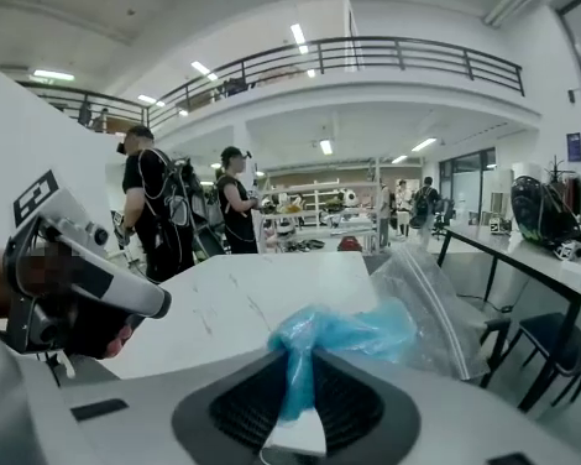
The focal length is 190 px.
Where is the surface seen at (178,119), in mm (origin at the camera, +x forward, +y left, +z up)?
(3069, 2101, 2179)

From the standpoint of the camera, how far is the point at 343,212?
2.846 m

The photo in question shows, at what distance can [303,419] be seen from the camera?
151 mm

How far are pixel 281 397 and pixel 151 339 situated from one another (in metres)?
0.384

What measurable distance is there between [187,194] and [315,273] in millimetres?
900

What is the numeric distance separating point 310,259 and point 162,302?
62.0 cm

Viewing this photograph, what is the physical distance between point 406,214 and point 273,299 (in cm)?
493.1

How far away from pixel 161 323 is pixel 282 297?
29.6cm

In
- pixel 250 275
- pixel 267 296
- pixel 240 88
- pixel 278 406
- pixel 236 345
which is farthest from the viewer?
pixel 240 88

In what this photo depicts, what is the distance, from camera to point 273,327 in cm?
32.5

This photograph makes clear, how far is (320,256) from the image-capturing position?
731 millimetres

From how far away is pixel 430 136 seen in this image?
3.549 metres

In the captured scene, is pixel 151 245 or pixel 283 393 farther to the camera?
pixel 151 245

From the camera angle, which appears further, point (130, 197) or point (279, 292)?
point (130, 197)

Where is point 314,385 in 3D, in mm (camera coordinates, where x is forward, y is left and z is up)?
(71, -11, -73)

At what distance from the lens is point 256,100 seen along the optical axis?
105.36 inches

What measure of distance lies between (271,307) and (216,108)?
11.599 feet

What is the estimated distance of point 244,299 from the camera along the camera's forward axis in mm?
443

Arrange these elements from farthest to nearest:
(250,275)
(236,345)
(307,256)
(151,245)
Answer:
(151,245), (307,256), (250,275), (236,345)

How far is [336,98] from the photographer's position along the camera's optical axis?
96.45 inches

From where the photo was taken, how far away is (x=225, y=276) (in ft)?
2.017

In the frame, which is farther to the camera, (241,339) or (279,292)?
(279,292)

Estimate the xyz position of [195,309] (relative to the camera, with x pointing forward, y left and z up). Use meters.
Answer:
(0.406, 0.233, -0.182)
